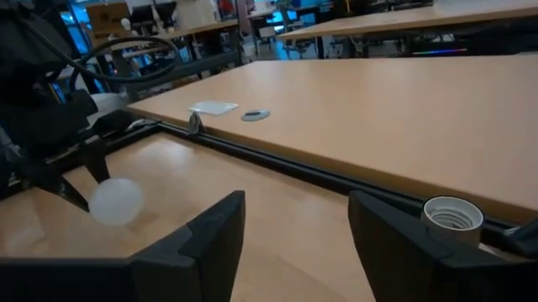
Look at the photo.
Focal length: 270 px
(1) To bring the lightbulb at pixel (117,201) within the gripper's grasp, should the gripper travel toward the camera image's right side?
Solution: no
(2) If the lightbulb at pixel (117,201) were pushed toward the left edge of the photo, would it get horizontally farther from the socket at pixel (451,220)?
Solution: yes
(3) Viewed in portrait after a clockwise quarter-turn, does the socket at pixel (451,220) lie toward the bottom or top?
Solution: bottom
